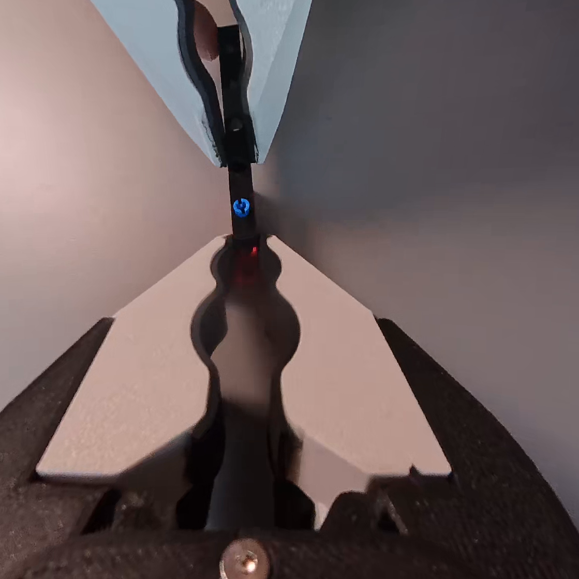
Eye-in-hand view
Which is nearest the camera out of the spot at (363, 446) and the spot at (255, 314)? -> The spot at (363, 446)
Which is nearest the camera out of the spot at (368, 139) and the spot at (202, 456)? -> The spot at (202, 456)
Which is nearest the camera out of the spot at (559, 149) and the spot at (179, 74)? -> The spot at (179, 74)
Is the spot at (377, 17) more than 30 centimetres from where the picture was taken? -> No
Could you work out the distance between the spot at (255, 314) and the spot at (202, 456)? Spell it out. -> Eight centimetres
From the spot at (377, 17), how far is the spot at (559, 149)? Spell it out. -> Nine centimetres
